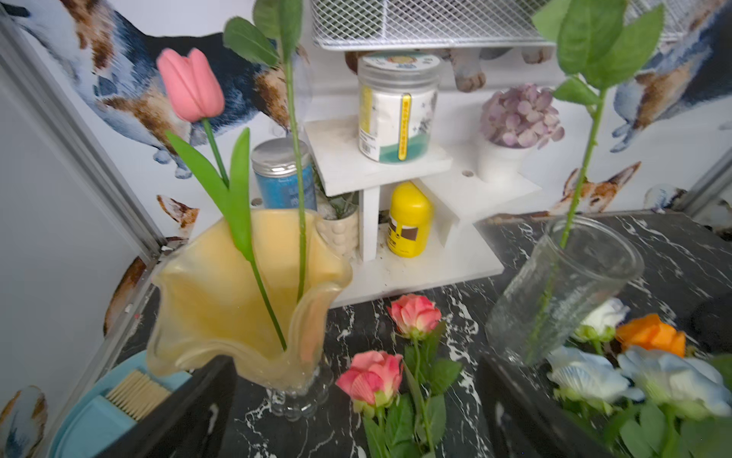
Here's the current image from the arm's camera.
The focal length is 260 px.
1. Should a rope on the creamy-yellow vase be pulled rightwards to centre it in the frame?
yes
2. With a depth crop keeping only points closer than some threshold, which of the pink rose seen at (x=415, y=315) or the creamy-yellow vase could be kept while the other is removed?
the creamy-yellow vase
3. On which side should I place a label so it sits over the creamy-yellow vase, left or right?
left
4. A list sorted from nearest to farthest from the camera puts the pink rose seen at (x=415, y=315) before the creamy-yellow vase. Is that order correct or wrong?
wrong
